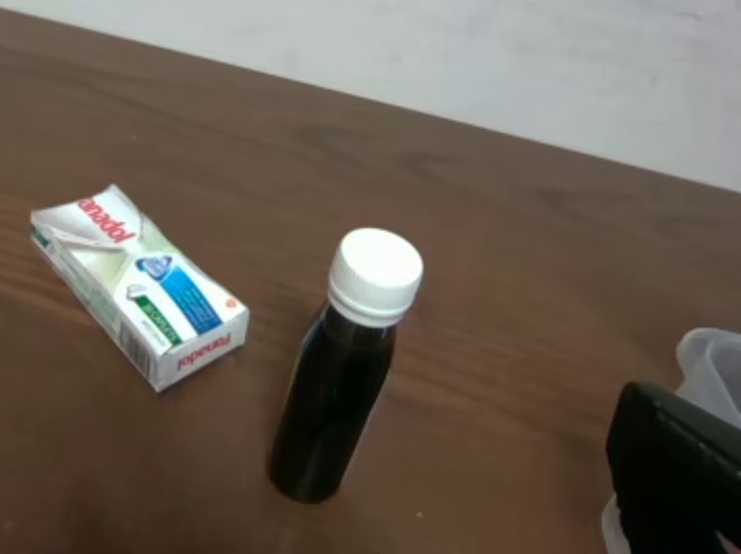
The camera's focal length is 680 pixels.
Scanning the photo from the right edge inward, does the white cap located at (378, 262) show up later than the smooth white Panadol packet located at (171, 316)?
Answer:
no
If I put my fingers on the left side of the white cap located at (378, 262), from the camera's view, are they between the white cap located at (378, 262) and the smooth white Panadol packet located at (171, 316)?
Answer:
yes
